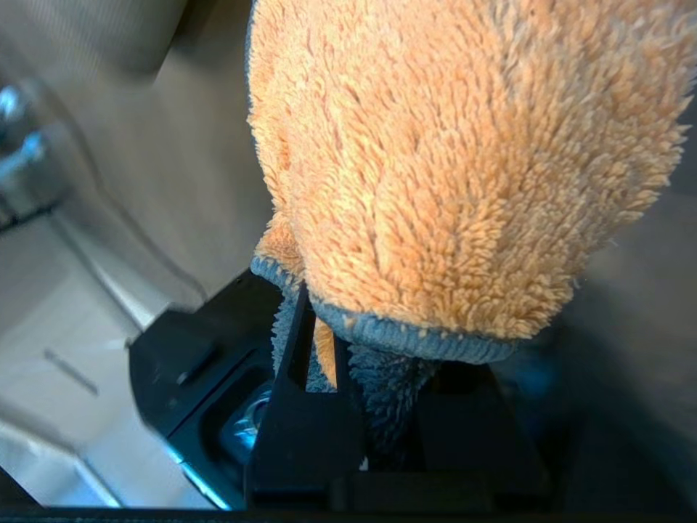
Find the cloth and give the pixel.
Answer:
(460, 159)

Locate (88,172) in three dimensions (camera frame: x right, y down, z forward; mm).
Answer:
(-565, -193, 993)

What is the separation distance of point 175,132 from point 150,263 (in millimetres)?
735

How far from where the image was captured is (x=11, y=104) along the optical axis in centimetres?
99.5

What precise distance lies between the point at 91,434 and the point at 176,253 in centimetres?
168.6

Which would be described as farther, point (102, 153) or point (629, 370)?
point (102, 153)

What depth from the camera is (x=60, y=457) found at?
206.9cm

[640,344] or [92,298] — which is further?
[92,298]

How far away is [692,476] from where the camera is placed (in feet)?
1.187

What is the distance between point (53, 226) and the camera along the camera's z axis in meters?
1.760

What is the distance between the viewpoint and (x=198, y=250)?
84.4cm

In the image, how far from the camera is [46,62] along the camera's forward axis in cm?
73.9

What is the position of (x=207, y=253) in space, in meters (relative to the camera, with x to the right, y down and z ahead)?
(-0.251, -0.013, 0.824)

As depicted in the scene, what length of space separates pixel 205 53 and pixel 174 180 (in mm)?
306

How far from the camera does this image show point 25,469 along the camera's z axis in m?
1.977

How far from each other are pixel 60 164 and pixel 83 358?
120.1cm

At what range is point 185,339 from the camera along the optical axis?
292mm

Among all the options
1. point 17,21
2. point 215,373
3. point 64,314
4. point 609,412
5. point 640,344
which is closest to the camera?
point 215,373
